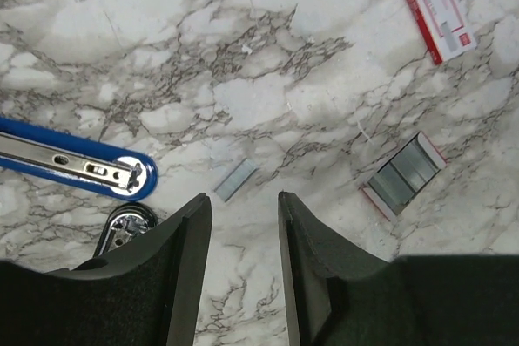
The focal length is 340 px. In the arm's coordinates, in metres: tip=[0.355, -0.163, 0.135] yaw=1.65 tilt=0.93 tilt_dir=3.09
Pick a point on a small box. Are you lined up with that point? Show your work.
Small box: pixel (448, 35)
Spot straight below the gripper: (223, 187)
Gap right in the picture: about 0.194 m
Gap up in the picture: about 0.130 m
Picture right, in the arm's axes = (cos(yaw), sin(yaw)) = (cos(1.65), sin(1.65)) = (-0.079, 0.997)
Picture up, in the arm's axes = (-sin(yaw), cos(yaw)) = (-0.997, -0.079)
Move = gap right * picture right + gap up * picture up = 0.194 * (-0.079, 0.997) + 0.130 * (-0.997, -0.079) = (-0.145, 0.183) m
Target = tip + move = (0.355, -0.163) + (-0.145, 0.183) = (0.210, 0.020) m
Distance to move = sqrt((-0.145)^2 + 0.183^2) = 0.233 m
Lined up (within 0.02 m)? 0.233 >= 0.02, so no
